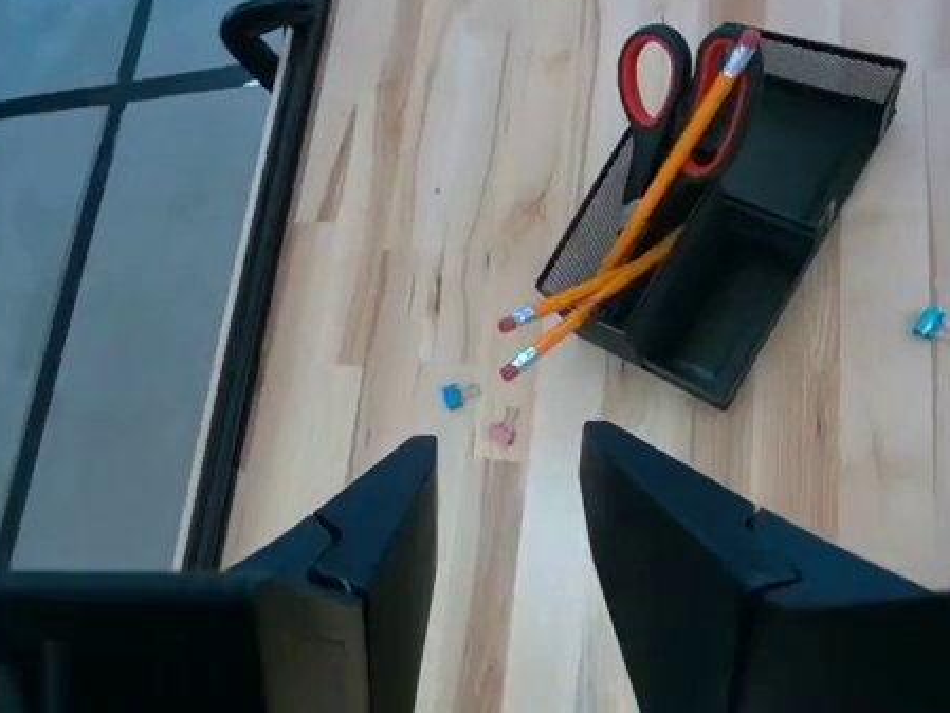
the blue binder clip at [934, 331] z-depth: 14 inches
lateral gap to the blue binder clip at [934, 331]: 10 inches to the right
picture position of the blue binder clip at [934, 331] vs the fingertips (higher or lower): higher
